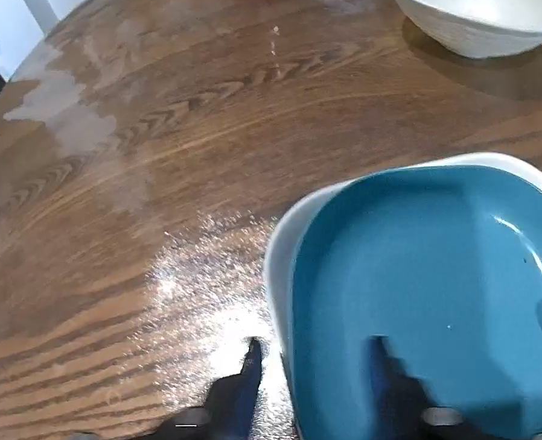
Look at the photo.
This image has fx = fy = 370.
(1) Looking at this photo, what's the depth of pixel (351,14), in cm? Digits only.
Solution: 28.4
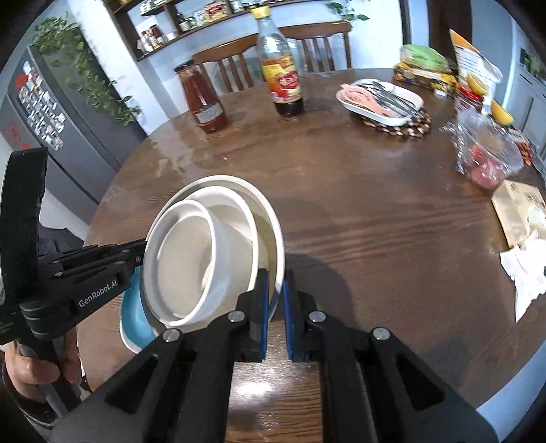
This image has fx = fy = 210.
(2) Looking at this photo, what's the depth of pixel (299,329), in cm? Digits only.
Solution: 7.5
